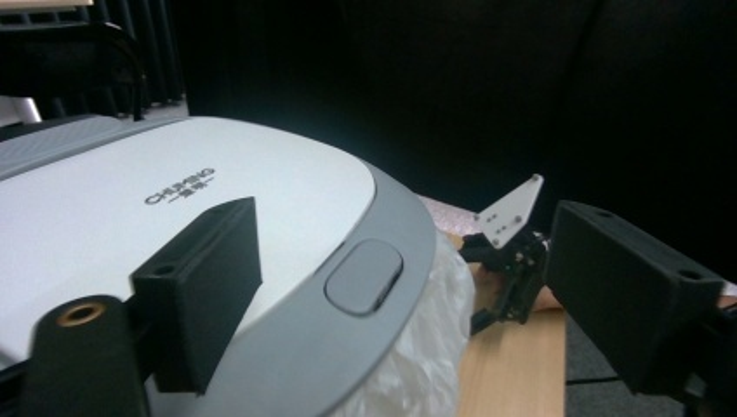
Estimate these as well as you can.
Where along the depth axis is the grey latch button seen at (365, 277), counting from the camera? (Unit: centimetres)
15.0
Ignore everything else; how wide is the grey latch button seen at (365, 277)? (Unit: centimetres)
2.4
